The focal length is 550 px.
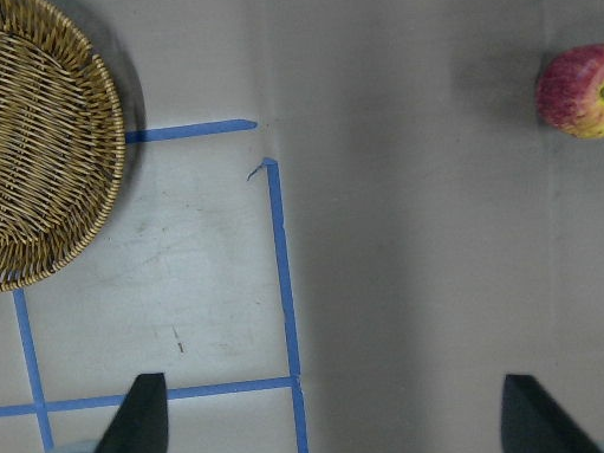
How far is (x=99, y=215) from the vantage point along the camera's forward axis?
16.79 inches

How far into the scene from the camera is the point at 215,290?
0.483m

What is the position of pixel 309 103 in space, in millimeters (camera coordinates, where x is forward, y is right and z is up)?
(456, 6, 103)

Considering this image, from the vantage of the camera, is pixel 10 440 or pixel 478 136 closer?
pixel 478 136

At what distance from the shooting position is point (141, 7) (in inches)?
17.08

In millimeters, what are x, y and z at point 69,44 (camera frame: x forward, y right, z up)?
(411, -180, 141)

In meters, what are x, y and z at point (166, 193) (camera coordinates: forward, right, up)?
(0.464, -0.117, 0.028)

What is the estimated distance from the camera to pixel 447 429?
520mm

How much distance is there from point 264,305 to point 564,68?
308 millimetres

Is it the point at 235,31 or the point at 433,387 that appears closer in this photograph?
the point at 235,31

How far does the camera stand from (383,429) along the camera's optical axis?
51.8 cm

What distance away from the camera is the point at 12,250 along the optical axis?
457 millimetres

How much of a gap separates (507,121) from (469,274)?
0.137 m

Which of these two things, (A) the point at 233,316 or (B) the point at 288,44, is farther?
(A) the point at 233,316

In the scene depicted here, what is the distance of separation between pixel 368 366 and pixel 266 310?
10.6 centimetres

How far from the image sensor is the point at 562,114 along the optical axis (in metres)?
0.419

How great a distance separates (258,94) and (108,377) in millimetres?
288

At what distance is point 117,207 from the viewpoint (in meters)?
0.464

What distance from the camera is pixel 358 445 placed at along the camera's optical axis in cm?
51.9

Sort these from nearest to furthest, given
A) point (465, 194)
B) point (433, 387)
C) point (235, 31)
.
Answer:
point (235, 31), point (465, 194), point (433, 387)

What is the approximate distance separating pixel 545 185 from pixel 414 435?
0.257m

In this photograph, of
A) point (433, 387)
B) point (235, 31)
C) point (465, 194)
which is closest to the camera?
point (235, 31)

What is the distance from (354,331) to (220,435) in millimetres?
158
